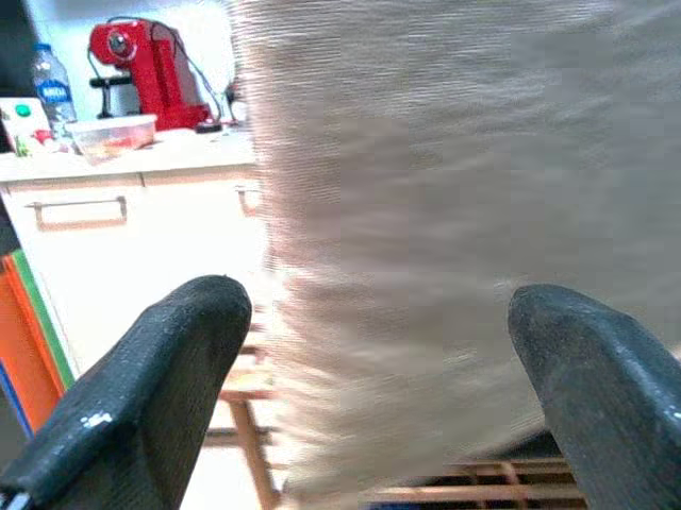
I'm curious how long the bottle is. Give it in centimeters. roughly 20.0 centimeters
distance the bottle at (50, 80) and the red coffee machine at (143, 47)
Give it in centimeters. roughly 20.0 centimeters
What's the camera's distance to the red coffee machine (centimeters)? roughly 95.2 centimeters
